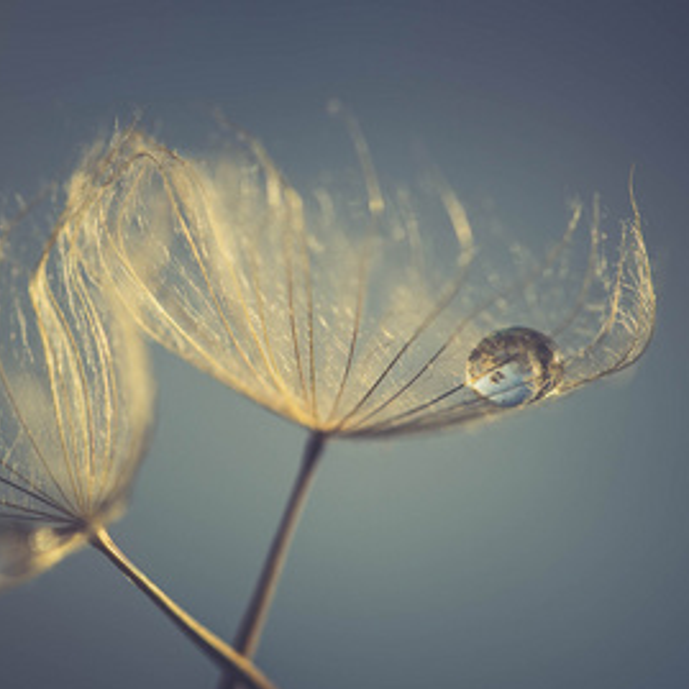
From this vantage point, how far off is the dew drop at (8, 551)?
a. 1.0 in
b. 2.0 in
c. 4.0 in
a
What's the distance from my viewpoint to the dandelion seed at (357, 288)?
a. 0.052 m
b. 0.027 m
b
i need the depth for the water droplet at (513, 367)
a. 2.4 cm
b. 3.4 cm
a
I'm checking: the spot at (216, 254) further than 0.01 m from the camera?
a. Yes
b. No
a
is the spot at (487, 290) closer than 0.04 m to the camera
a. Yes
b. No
a
